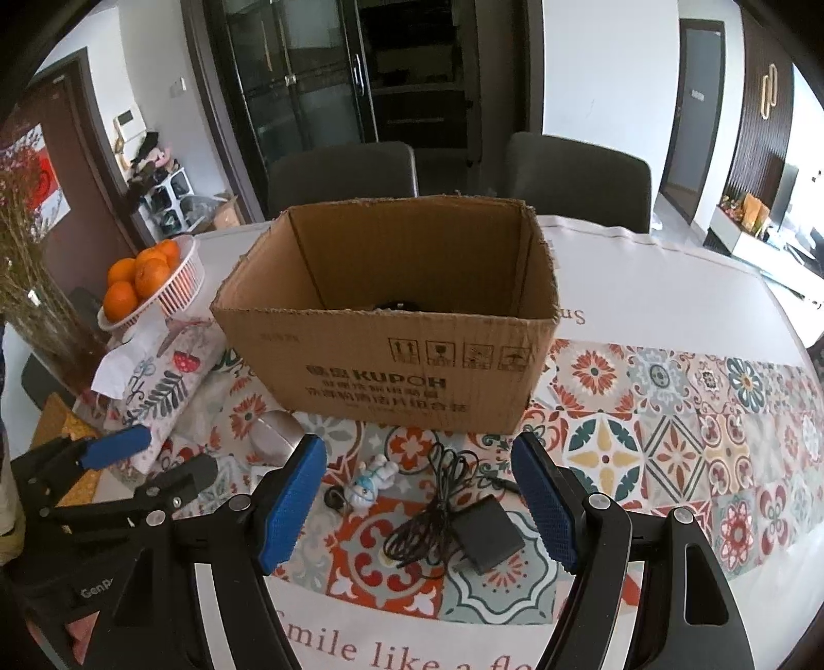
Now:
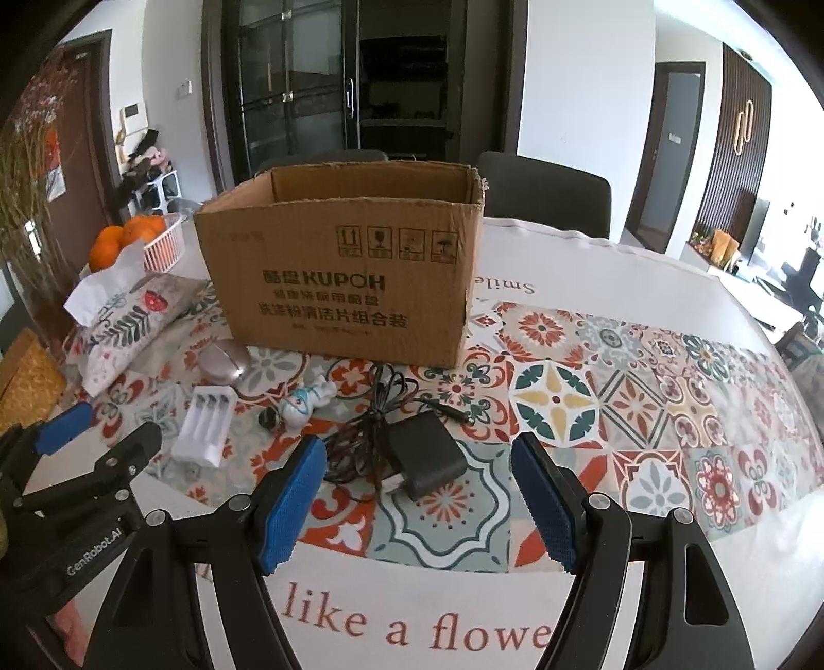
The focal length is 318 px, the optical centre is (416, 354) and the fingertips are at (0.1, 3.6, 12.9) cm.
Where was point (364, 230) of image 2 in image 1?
[422, 343]
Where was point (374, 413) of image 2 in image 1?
[440, 505]
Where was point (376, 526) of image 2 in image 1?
[445, 594]
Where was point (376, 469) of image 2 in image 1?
[443, 547]
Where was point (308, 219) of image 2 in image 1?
[355, 330]
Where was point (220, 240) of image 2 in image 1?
[248, 336]
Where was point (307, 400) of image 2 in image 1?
[372, 487]
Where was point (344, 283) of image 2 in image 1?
[400, 381]
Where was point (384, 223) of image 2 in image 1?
[447, 339]
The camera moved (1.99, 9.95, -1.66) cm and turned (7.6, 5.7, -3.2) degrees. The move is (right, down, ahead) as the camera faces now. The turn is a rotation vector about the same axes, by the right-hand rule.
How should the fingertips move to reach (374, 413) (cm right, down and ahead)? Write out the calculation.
Match in image 1: (440, 505)
Lens distortion: too large to triangulate
Depth by eye ≈ 22.1 cm
Right of the camera = (x − centre x) × depth / focal length = (374 − 416) × 22.1 / 318 = -2.9 cm
Down from the camera = (y − centre y) × depth / focal length = (413 − 354) × 22.1 / 318 = 4.1 cm
Offset = (right, down, depth) − fingertips = (-2.9, 4.1, 22.1) − (0.1, 3.6, 12.9) = (-3.0, 0.5, 9.2) cm
Is that point where the fingertips would close? no
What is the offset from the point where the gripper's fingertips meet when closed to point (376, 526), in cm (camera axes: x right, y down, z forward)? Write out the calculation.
Match in image 1: (445, 594)
Lens distortion: too large to triangulate
Depth by eye ≈ 18.8 cm
Right of the camera ≈ -2.7 cm
Down from the camera ≈ 11.4 cm
Offset = (right, down, depth) − fingertips = (-2.7, 11.4, 18.8) − (0.1, 3.6, 12.9) = (-2.8, 7.8, 5.9) cm
Is that point where the fingertips would close? no
